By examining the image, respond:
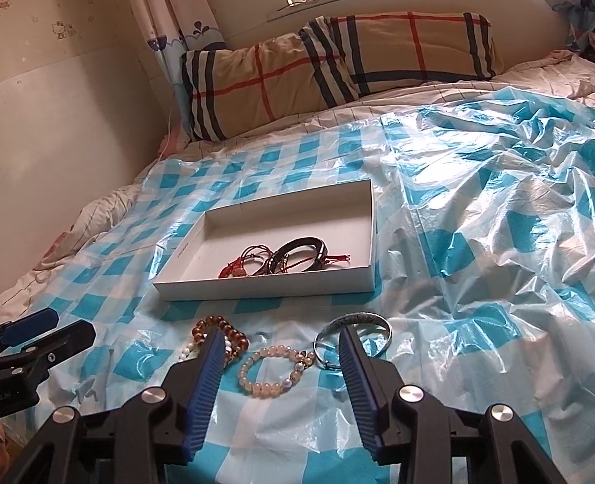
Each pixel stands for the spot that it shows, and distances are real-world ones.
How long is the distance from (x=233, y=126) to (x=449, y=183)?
0.905 metres

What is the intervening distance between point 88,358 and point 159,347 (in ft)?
0.424

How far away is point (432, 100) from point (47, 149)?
4.024 ft

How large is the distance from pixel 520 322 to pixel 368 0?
3.980 ft

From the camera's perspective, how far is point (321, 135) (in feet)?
2.727

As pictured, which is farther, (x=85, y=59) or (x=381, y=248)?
(x=85, y=59)

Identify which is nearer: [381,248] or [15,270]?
[381,248]

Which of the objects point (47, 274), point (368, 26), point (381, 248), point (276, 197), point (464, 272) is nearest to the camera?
point (464, 272)

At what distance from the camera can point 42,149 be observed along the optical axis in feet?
2.475

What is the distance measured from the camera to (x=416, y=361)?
0.206 m

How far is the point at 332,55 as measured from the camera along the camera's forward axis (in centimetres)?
95.9

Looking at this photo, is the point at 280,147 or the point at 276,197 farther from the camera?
the point at 280,147

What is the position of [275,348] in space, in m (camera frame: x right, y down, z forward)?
(-0.020, 0.097, 0.273)

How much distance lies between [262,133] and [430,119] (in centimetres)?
57.9

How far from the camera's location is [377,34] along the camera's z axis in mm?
885

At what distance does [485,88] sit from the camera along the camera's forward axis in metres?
0.686

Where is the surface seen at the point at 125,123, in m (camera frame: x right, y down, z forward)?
(-0.729, -0.523, 1.128)

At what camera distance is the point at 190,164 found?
936mm

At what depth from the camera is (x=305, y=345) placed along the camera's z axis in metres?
0.275

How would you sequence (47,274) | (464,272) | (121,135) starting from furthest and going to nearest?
(121,135)
(47,274)
(464,272)

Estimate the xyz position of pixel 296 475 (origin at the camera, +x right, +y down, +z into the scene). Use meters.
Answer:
(0.002, 0.142, 0.152)

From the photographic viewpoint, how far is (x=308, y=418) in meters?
0.190

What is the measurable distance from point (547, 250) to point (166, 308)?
466 mm
